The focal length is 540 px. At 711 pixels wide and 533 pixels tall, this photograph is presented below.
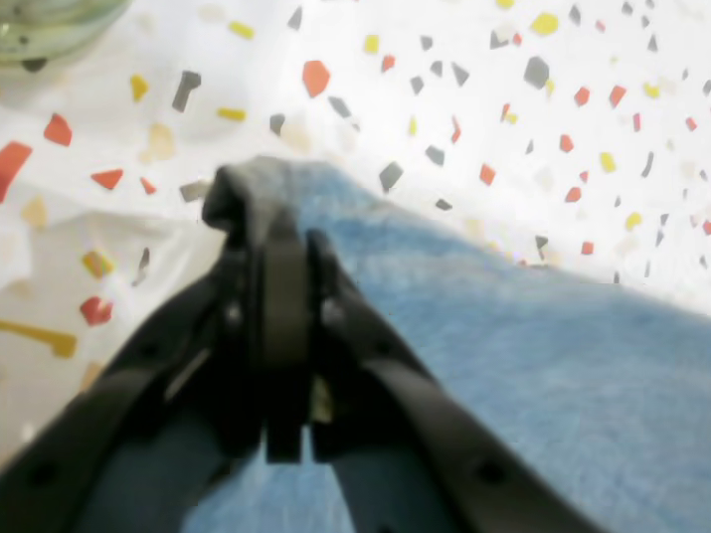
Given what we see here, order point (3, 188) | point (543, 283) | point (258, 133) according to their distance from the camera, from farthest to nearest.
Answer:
point (543, 283) → point (258, 133) → point (3, 188)

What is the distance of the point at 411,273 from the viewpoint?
216mm

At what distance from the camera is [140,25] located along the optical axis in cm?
16.9

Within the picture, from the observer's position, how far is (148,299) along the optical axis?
165mm

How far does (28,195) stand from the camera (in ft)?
0.486

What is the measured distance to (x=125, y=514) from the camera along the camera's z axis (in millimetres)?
64

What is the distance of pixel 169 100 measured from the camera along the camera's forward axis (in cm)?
17.3

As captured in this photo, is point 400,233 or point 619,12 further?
point 619,12

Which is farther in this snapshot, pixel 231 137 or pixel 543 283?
pixel 543 283

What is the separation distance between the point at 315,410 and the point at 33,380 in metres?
0.099

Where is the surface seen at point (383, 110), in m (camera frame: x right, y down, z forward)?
(0.009, -0.060, 0.218)

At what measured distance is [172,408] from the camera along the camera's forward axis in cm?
7.7

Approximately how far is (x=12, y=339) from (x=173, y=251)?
0.055 metres

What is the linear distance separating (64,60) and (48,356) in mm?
90

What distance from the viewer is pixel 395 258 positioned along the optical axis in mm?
215

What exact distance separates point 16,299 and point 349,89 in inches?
5.46

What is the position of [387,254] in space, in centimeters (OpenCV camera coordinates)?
(1.1, -0.5, 21.3)

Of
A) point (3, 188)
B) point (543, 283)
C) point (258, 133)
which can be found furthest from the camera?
point (543, 283)

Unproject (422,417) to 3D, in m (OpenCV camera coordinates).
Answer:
(0.009, 0.020, 0.073)

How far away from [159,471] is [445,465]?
0.135 feet

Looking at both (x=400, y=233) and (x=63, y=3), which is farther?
(x=400, y=233)

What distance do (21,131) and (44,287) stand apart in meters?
0.047

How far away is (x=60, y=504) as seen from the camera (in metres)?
0.053
